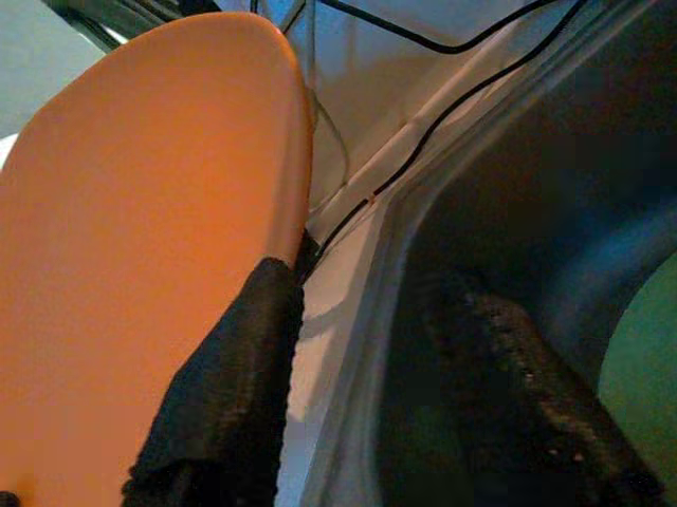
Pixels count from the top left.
the point at (194, 229) distance from viewpoint ... 17.4 cm
the point at (389, 284) distance to camera ... 32.9 cm
closest between the point at (35, 239) and the point at (640, 265) ... the point at (35, 239)
camera-to-point at (144, 480) distance ... 5.6 cm
viewer distance to the point at (25, 326) ... 21.4 cm
the point at (391, 307) observed depth ... 30.8 cm
